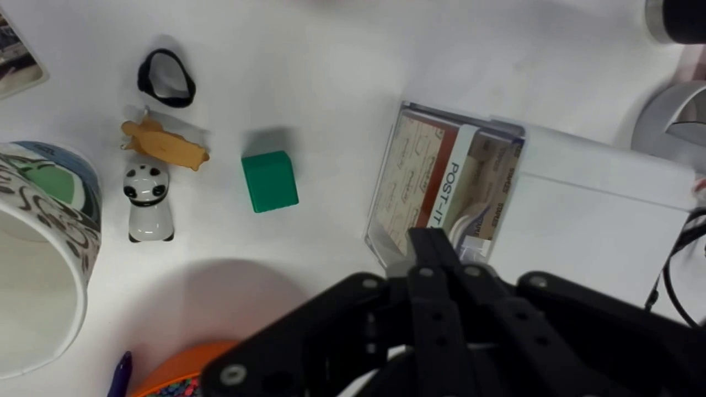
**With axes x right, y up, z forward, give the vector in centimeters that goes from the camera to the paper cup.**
(-12.6, -0.6, 16.8)

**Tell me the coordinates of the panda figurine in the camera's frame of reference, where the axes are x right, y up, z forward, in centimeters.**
(-12.5, 0.9, 24.1)

